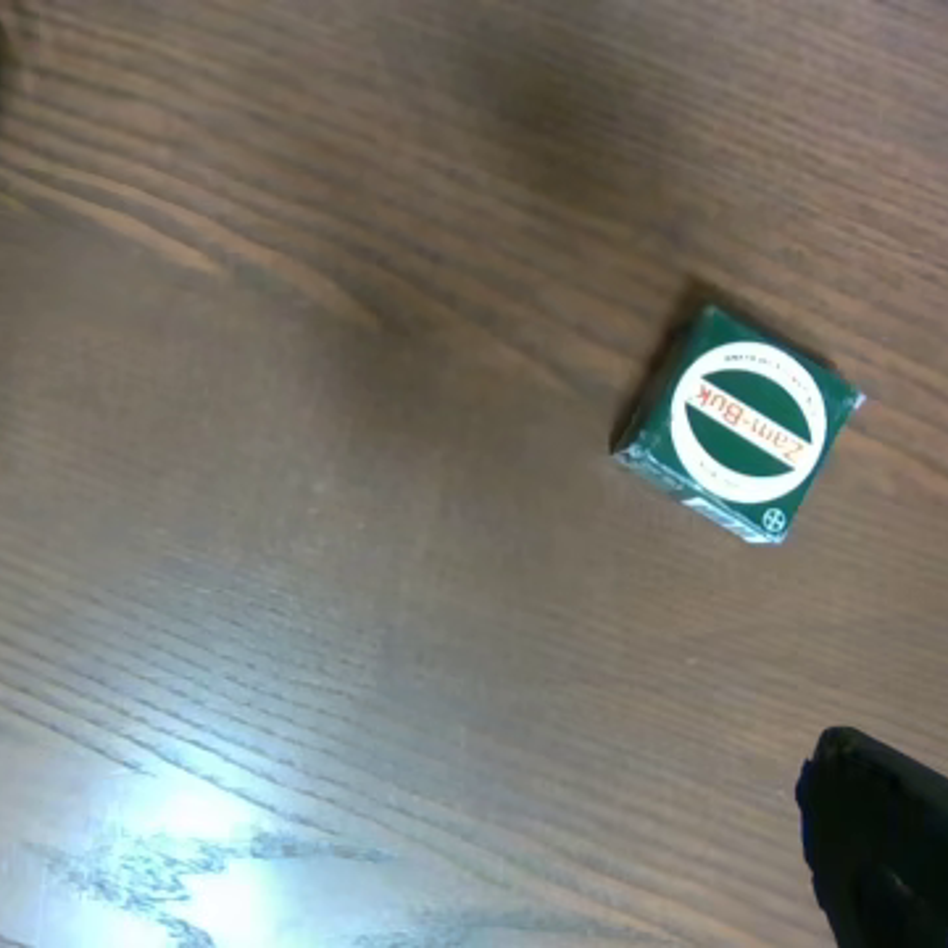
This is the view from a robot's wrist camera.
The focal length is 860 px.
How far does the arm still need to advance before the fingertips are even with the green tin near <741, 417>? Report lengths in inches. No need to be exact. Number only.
8
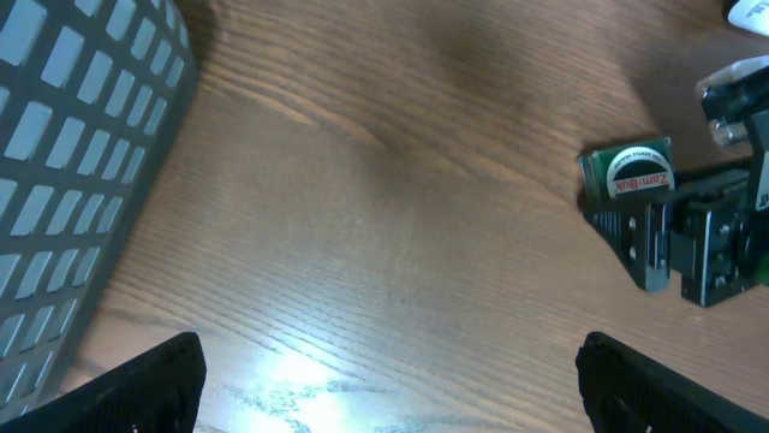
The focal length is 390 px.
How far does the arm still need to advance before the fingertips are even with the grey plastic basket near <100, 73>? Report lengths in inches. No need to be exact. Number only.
5
